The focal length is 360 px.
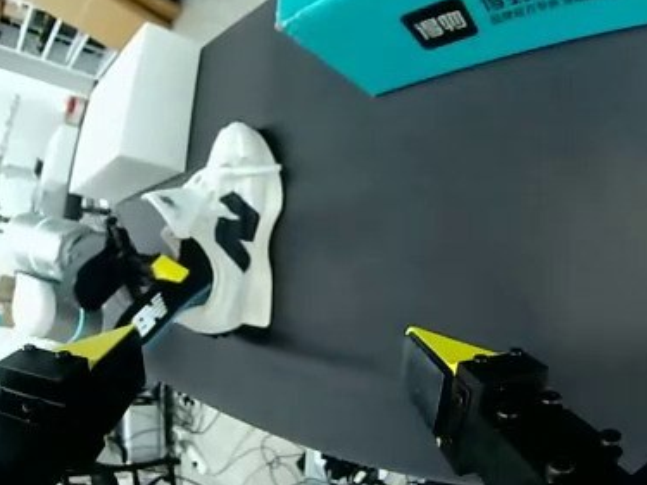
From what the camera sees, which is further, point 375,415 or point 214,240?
point 214,240

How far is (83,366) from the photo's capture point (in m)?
0.07

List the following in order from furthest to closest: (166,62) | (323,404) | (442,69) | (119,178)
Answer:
(119,178)
(166,62)
(323,404)
(442,69)

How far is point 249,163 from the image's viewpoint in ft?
1.48

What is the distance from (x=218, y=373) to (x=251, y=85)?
18.15 inches

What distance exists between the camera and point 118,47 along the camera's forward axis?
9.597 feet

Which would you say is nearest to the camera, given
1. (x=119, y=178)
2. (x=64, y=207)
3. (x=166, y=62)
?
(x=166, y=62)

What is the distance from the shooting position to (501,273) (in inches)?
11.61

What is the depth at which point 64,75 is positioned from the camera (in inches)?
142.96

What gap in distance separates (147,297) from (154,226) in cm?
37.5

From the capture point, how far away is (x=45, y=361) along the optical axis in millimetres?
66

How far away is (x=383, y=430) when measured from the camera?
34.1 centimetres

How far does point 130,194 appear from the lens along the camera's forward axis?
0.78 m

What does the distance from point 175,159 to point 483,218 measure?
1.785 ft

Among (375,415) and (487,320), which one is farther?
(375,415)

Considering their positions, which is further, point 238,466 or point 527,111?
point 238,466

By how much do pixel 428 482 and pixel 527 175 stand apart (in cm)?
96.3

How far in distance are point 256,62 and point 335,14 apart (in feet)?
1.11

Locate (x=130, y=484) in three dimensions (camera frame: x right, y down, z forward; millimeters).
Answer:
(-1315, 1836, 1973)

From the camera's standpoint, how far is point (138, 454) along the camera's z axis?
1.66 m

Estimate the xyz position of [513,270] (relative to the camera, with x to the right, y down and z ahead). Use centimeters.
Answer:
(16.6, 2.7, 28.8)

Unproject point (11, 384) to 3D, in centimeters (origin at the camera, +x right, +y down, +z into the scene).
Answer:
(-6.9, 3.6, 5.6)

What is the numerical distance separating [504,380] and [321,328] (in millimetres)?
346
